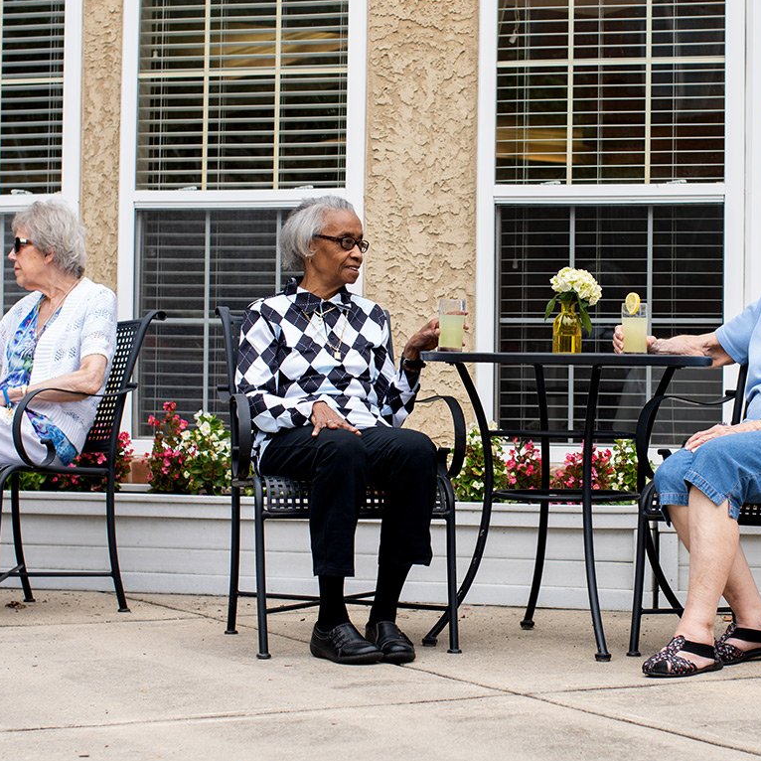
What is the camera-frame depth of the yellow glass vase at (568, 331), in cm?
399.4
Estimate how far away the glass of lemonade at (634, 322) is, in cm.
382.8
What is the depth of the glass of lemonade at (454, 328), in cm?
375.6
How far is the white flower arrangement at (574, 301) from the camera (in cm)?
399.0
